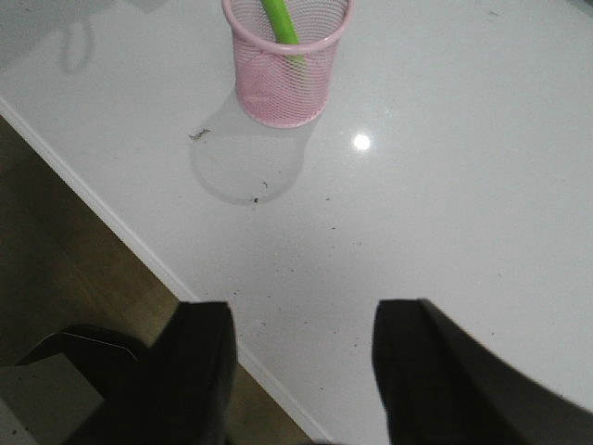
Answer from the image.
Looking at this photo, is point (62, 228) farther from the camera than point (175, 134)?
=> yes
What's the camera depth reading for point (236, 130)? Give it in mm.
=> approximately 381 mm
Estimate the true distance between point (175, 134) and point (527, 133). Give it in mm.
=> approximately 300 mm
